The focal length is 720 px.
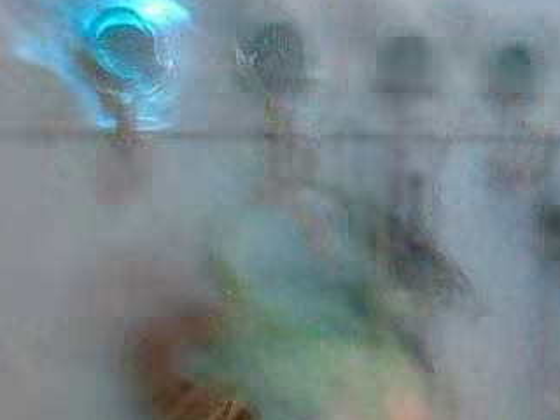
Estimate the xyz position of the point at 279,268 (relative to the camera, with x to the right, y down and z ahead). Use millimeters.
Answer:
(0, 15, 183)

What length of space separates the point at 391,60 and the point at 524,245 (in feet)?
0.242

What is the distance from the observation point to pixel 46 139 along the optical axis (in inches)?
6.32

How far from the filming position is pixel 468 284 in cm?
21.1

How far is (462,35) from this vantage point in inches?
8.45

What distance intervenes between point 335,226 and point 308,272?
15 mm

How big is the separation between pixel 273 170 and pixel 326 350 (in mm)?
49

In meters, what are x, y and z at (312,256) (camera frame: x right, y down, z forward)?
(0.009, 0.012, 0.187)

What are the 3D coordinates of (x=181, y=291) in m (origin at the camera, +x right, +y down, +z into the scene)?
(-0.023, 0.020, 0.171)

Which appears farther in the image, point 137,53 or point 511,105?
point 511,105

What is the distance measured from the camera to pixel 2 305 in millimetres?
153

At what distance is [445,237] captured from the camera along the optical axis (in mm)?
208

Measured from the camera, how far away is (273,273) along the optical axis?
0.598 feet

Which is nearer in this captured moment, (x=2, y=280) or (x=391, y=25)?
(x=2, y=280)

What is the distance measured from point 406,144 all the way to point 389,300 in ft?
0.146

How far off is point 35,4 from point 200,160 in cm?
4.8

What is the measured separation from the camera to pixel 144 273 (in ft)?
0.550

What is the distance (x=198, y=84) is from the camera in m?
0.177

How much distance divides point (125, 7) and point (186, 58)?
0.017 metres

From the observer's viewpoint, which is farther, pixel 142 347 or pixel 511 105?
pixel 511 105

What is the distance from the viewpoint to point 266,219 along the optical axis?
18.3 centimetres
